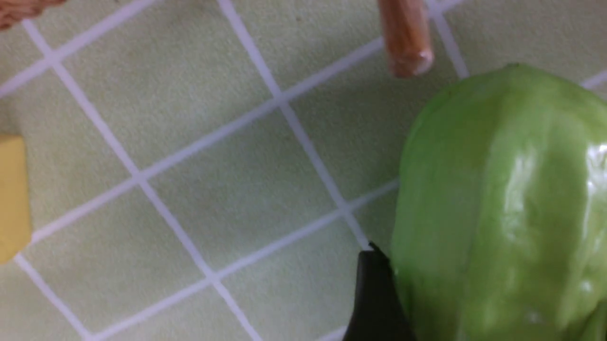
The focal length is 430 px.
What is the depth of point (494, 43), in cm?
11.8
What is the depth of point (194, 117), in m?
0.122
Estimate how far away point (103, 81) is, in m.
0.119
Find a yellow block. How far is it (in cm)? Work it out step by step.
Location: (15, 224)
Edge pixels: (15, 136), (15, 254)
Size in pixels = 254 − 136 = 118 px
Physical size ≈ 3.4 cm
Depth = focal length × physical size ÷ size in pixels = 430 × 3.4 ÷ 118 = 12.4 cm
